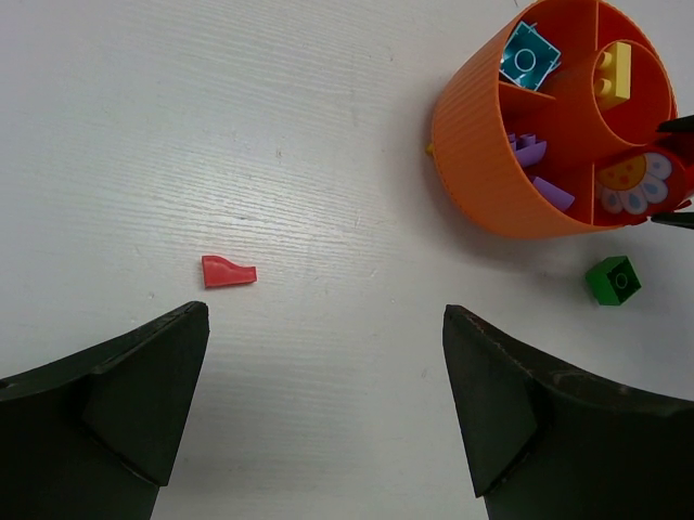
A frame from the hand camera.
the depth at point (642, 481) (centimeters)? Somewhere near 5.5 centimeters.
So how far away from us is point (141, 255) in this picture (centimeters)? Around 26.2 centimeters.
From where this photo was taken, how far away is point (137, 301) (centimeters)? Its depth is about 25.9 centimeters.
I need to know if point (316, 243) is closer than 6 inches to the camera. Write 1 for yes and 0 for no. 0
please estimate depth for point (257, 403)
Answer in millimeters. Approximately 278 millimeters.
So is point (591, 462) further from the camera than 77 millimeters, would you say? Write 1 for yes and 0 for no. 0
